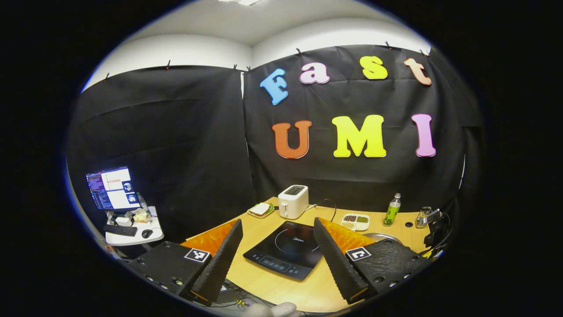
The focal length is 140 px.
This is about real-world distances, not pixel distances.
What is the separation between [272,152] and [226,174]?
411 mm

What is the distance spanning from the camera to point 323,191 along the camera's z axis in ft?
3.024

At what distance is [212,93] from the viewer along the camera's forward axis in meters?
0.933

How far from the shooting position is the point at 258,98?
1103 mm

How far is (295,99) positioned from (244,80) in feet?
2.189

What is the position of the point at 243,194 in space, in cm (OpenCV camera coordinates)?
(-30.8, 33.1, 114.2)

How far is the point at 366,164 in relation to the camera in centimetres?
75.6

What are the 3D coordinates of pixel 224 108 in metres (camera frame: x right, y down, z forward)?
(-0.462, -0.494, 1.027)

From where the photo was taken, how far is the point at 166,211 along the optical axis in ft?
2.259

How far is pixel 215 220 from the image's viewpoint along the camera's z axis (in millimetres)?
949

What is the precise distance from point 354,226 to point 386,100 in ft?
2.773

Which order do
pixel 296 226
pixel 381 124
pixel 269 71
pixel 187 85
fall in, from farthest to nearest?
pixel 269 71, pixel 187 85, pixel 381 124, pixel 296 226

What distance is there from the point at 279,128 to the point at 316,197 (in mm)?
639

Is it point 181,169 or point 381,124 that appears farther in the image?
point 181,169

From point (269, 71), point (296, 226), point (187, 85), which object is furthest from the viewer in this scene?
point (269, 71)

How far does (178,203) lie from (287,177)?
0.850 m

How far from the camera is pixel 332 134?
847 millimetres

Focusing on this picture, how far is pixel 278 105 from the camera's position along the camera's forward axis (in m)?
1.017

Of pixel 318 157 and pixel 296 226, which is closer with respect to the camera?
pixel 296 226

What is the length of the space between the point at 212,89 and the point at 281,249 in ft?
4.229

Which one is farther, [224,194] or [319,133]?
[224,194]

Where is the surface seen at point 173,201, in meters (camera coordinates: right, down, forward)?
(-0.747, 0.328, 0.740)

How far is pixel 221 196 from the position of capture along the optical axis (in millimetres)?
1001
